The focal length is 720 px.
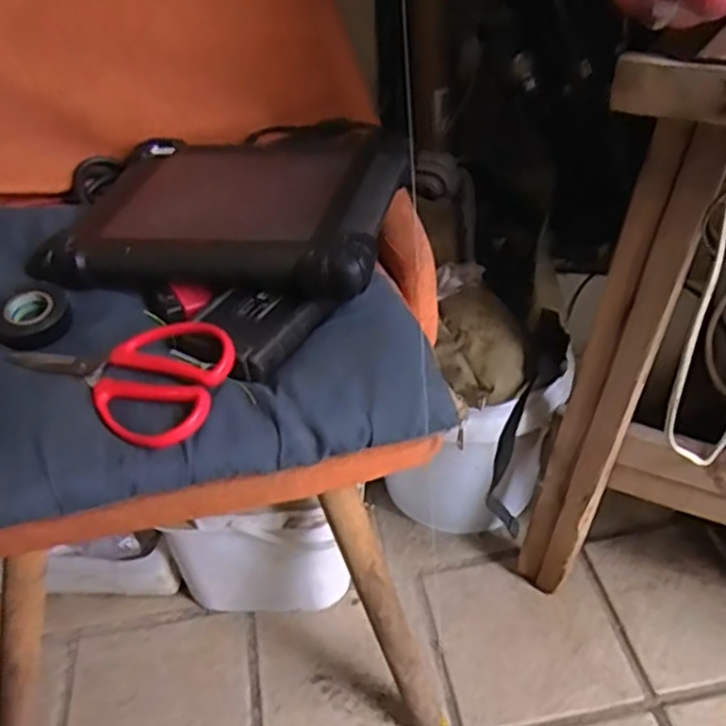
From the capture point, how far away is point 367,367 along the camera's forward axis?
21.03 inches

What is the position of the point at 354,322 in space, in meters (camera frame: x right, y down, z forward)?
(-0.006, -0.032, 0.577)

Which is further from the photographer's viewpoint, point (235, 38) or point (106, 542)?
point (106, 542)

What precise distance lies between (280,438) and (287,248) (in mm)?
156

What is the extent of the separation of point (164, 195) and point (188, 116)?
0.457 feet

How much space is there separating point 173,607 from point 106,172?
53.0 centimetres

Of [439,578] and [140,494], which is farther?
[439,578]

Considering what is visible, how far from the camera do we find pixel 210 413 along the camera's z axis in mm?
514

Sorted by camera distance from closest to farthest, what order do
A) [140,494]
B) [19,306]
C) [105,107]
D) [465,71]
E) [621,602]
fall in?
[140,494] < [19,306] < [105,107] < [621,602] < [465,71]

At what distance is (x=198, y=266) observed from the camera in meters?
0.60

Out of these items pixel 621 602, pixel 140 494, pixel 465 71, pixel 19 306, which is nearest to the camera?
pixel 140 494

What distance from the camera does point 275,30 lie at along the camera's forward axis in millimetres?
745

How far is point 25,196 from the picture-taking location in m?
0.74

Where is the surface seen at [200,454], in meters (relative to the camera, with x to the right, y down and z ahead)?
(-0.113, 0.064, 0.502)

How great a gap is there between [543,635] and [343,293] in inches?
20.69

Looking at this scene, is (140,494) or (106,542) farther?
(106,542)

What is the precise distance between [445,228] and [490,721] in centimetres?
53.7

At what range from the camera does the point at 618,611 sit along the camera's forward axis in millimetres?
856

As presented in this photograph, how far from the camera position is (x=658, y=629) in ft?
2.75

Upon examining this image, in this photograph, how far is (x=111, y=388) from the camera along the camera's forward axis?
0.54 m

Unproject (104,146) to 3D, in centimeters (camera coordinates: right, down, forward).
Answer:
(-26.9, -22.5, 75.1)

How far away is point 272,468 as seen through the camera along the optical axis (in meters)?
0.51

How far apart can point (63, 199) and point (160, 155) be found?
0.381 feet
